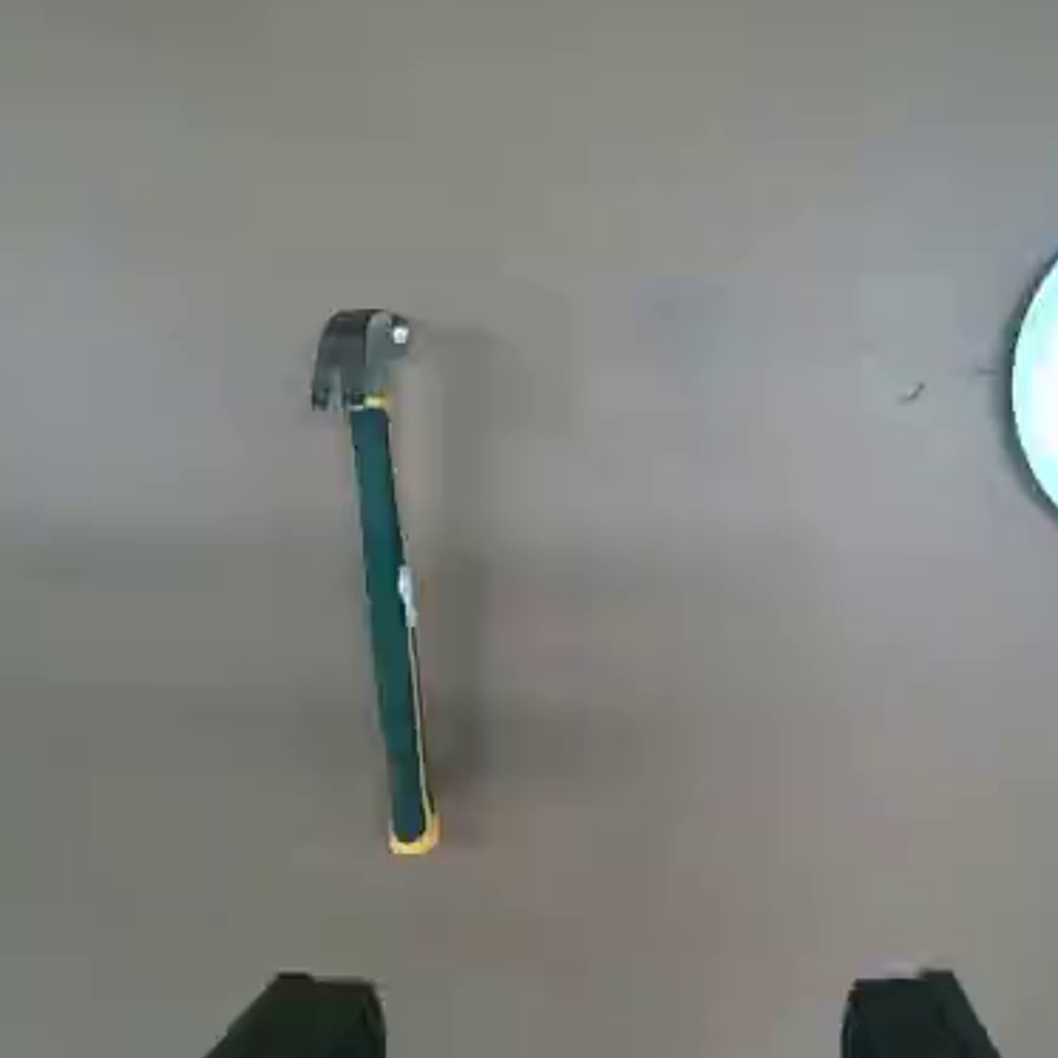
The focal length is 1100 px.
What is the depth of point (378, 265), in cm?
56.2
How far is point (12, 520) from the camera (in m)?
0.586
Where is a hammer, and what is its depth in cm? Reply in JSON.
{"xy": [398, 622], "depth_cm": 55.2}
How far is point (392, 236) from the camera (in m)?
0.560
